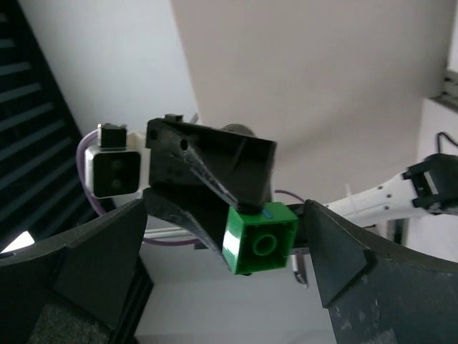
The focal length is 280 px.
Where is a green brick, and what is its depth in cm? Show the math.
Location: (258, 241)
Opposite edges: (223, 242), (295, 234)
Apparent size = sqrt((295 - 223)**2 + (242 - 234)**2) = 72 px
True size ~ 3.8 cm
Depth = focal length * true size / apparent size = 280 * 3.8 / 72 = 14.8 cm
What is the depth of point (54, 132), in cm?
249.6
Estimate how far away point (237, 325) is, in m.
2.766
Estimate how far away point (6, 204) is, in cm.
209.7
